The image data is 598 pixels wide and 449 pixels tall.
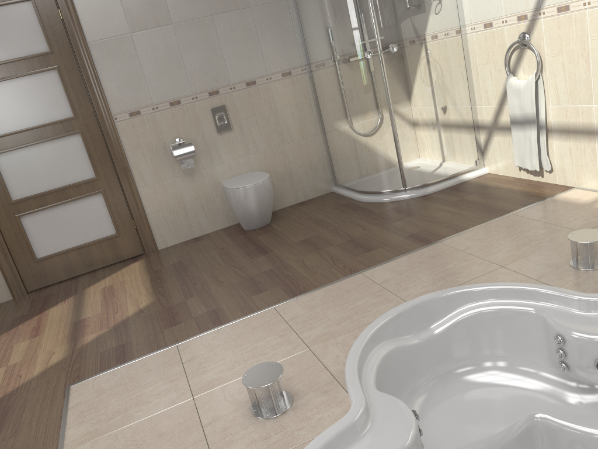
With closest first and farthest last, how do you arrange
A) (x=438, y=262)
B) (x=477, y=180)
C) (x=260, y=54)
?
(x=438, y=262), (x=477, y=180), (x=260, y=54)

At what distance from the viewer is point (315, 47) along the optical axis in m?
3.91

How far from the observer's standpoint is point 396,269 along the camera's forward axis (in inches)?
105

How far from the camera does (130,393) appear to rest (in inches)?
84.6

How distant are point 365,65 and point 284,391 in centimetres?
243

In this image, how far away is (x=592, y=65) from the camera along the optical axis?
2.79m

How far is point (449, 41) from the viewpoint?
3577 mm

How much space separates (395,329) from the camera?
2.22 m

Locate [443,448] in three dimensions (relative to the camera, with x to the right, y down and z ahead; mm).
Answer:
(555, 860, 1988)

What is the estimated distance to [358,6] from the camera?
11.2 ft

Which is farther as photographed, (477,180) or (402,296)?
(477,180)

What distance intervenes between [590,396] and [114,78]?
11.2 ft

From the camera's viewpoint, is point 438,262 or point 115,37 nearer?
point 438,262

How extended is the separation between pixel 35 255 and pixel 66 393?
1.83m

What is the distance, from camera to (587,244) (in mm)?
2185

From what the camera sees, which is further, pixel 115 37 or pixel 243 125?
pixel 243 125

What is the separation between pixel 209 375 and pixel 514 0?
277 cm

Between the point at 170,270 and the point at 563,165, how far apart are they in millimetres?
2611

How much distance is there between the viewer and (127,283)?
11.4 ft

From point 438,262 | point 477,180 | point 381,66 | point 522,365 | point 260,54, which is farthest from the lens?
point 260,54

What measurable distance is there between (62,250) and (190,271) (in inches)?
44.4

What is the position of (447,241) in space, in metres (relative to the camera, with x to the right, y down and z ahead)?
(0.82, 0.09, 2.85)

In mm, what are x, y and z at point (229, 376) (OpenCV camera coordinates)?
(-280, 613, 2093)
